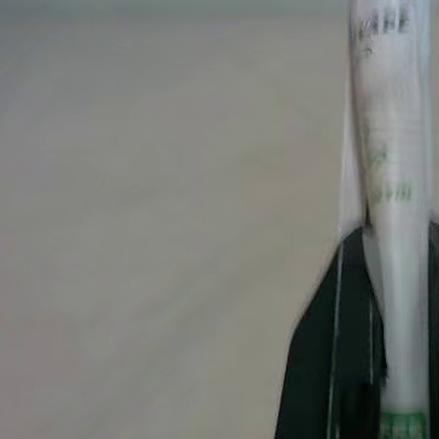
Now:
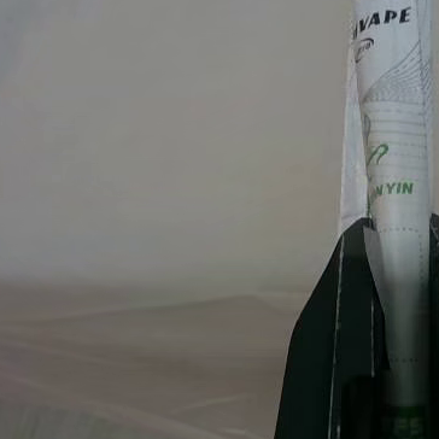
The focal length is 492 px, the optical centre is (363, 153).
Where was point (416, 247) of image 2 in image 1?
moved
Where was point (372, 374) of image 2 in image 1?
on the gripper
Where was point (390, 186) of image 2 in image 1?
moved
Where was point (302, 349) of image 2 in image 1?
on the gripper
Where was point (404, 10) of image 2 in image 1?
moved
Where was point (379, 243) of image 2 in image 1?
moved
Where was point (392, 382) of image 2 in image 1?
moved
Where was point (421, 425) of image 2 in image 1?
on the gripper
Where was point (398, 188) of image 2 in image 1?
moved
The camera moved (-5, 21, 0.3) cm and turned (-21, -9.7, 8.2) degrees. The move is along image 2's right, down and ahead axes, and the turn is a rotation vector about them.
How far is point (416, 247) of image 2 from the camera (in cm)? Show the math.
In image 1: it moved, so can't triangulate
Depth: about 8.7 cm
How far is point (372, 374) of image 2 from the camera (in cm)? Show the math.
In image 1: it moves with the camera, so can't triangulate
Depth: about 6.5 cm
